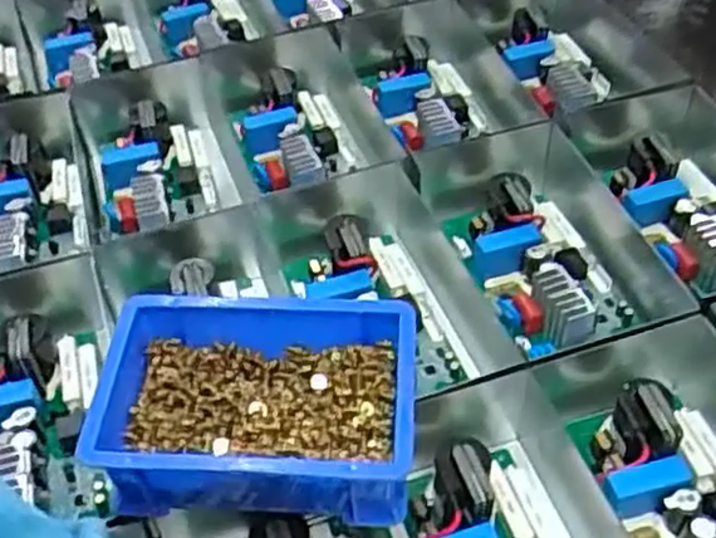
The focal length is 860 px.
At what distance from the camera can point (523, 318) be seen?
54.3 centimetres

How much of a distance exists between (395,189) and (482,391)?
16.7cm

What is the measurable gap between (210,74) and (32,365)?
0.333 m

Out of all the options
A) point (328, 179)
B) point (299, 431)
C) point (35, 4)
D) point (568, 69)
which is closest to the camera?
point (299, 431)

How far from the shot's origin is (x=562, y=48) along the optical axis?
29.15 inches

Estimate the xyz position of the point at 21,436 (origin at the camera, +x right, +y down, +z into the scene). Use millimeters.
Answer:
(-186, 93, 473)

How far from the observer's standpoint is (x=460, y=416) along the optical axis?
0.510m

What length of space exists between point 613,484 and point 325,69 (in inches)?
17.10

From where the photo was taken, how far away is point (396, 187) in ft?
1.964

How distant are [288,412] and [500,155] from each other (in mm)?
299

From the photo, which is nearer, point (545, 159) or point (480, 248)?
point (480, 248)

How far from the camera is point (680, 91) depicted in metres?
0.650

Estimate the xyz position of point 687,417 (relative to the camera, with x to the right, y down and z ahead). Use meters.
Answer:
(0.190, 0.086, 0.492)

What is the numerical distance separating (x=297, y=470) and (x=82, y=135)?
16.43 inches

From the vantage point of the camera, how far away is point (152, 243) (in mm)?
571

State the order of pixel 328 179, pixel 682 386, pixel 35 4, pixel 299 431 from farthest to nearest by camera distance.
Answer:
pixel 35 4, pixel 328 179, pixel 682 386, pixel 299 431

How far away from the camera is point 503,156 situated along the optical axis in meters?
0.634

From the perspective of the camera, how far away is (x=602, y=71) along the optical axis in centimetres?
74.5

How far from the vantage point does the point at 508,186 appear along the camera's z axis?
58.1cm

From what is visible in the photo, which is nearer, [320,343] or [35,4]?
[320,343]

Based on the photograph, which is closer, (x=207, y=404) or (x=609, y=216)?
(x=207, y=404)

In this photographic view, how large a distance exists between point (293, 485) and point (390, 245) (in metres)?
0.233

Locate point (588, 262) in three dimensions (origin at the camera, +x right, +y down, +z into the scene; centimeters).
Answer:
(15.4, -0.5, 57.4)
